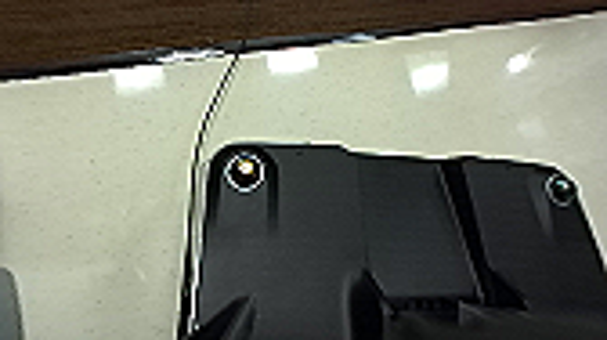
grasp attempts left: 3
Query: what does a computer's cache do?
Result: It keeps frequently used data close at hand so it can be read faster.
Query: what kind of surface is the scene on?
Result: It's a pale, shiny, lightly speckled surface that reflects the lights.
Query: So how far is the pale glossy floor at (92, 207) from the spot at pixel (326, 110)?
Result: 561 millimetres
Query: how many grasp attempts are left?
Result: 3 attempts
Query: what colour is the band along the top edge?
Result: Dark brown
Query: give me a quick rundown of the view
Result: A black plastic-looking part with a round fitting near each upper corner fills much of the lower view. A thin cable runs down beside it on a pale, shiny surface. A dark brown strip crosses the top, and light reflections show on the surface.
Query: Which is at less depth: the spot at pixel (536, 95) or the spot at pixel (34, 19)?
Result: The spot at pixel (34, 19)
